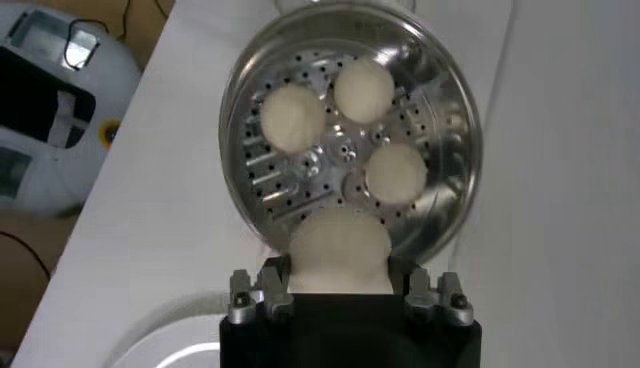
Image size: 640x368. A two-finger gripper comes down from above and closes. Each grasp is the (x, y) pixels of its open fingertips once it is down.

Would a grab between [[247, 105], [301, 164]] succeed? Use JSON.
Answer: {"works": false, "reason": "slips"}

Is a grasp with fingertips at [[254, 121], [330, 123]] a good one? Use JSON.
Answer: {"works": true}

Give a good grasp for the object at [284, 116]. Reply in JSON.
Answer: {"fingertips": [[257, 99], [326, 139]]}

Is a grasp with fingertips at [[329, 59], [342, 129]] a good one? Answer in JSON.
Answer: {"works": false, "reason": "slips"}

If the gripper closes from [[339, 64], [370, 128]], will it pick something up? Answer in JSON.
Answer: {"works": true}

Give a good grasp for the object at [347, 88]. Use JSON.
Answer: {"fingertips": [[336, 67], [386, 119]]}

